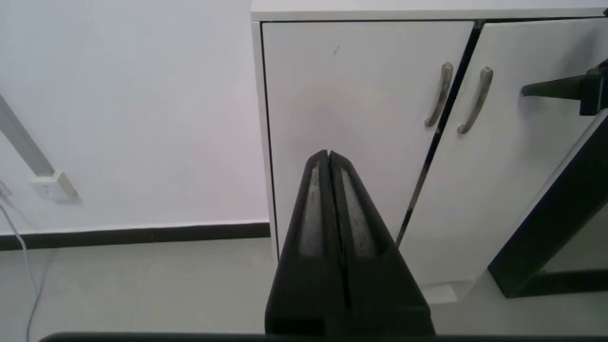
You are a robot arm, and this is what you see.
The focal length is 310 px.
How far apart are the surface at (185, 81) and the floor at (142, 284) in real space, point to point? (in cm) They're about 55.7 cm apart.
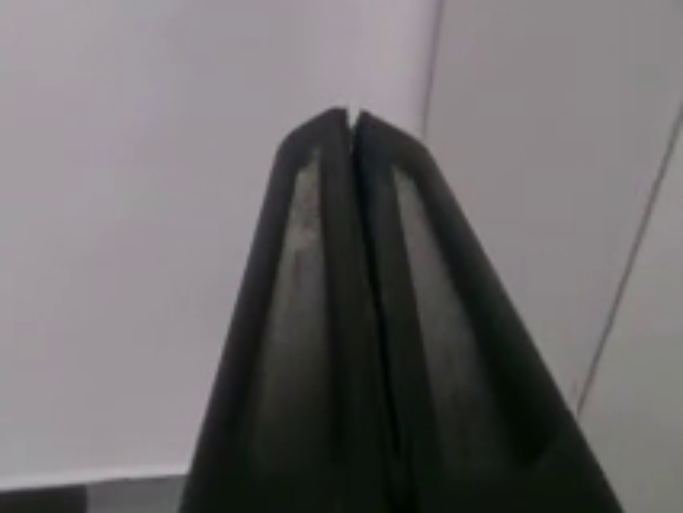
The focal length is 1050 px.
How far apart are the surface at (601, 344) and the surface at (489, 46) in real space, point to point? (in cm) They're about 17.1 cm apart.
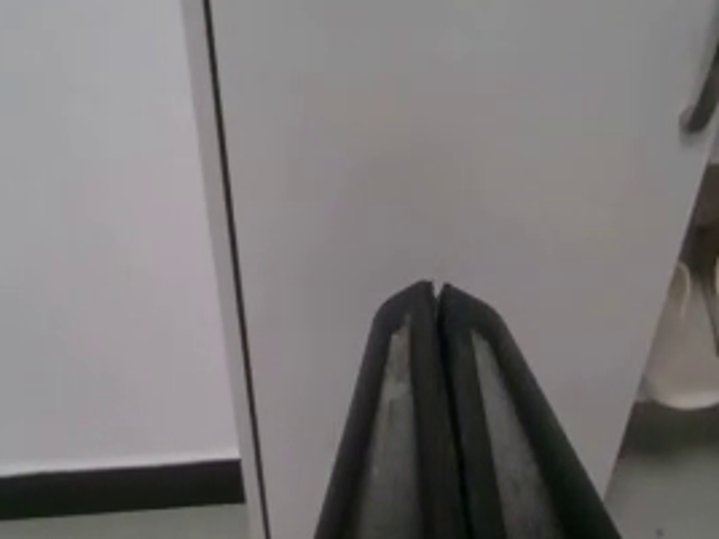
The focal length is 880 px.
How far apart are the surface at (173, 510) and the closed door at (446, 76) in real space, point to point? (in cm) They're about 63.9 cm apart.
